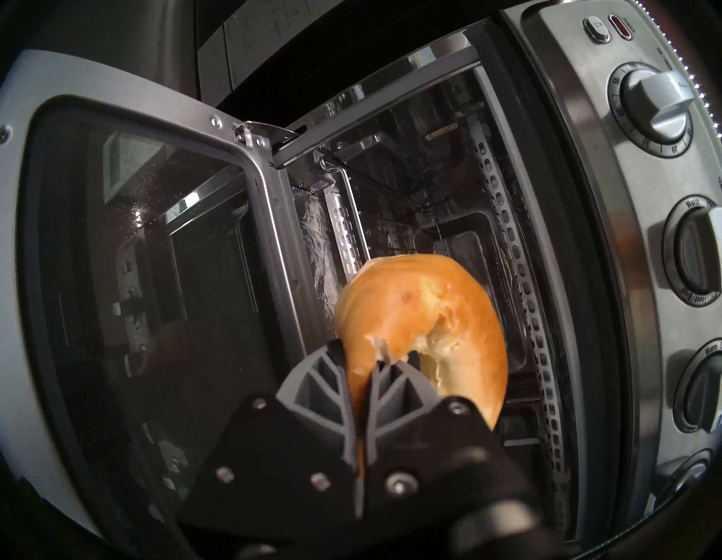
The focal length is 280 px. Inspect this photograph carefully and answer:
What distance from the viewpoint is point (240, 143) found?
177 mm

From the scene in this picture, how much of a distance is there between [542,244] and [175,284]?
231mm

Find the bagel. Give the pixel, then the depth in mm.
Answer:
(422, 313), 108 mm

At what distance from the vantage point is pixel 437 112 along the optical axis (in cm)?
18.5

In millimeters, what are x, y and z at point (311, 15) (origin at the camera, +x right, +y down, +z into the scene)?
(-30, -169, 153)

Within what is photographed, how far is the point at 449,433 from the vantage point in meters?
0.065

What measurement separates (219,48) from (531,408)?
1.811 feet

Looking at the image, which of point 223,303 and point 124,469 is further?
point 223,303

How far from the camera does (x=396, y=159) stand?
242mm

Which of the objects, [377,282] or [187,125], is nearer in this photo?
[377,282]

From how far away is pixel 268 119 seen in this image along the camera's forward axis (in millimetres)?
227

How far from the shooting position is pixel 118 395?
13.3cm

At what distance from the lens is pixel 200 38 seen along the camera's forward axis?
21.8cm

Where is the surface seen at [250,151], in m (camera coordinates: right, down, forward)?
(-0.075, -0.086, 0.184)

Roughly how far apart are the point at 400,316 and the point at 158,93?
0.170 metres

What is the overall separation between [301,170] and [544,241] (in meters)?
0.181

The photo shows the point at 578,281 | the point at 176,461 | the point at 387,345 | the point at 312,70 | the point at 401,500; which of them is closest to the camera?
the point at 401,500

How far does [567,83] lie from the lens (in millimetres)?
106
